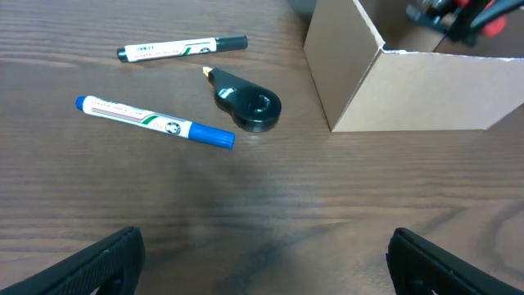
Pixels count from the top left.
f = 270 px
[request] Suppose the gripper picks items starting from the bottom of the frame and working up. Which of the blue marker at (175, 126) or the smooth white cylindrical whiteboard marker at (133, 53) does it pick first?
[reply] the blue marker
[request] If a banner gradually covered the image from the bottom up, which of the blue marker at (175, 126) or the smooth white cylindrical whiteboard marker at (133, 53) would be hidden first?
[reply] the blue marker
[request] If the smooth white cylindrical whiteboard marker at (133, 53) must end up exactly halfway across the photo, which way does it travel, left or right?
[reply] right
